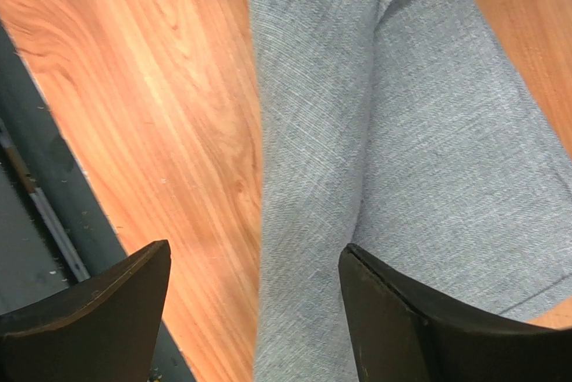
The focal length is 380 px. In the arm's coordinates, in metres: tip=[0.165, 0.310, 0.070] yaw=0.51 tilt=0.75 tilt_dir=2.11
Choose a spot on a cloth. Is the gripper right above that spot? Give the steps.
Cloth: pixel (420, 170)
Going straight down, the gripper lands at: (256, 226)
Gap right in the picture ≈ 0.086 m
Gap up in the picture ≈ 0.030 m
Picture right, in the arm's axes = (cos(yaw), sin(yaw)) = (cos(0.51), sin(0.51)) = (0.873, 0.488)
Picture up, in the arm's axes = (-sin(yaw), cos(yaw)) = (-0.488, 0.873)
Move = gap right × picture right + gap up × picture up = 0.086 × (0.873, 0.488) + 0.030 × (-0.488, 0.873) = (0.060, 0.068) m
Goal = tip + move = (0.165, 0.310) + (0.060, 0.068) = (0.225, 0.378) m
Length of the move = √(0.060² + 0.068²) = 0.091 m
Lined up (within 0.02 m)? 0.091 ≥ 0.02, so no
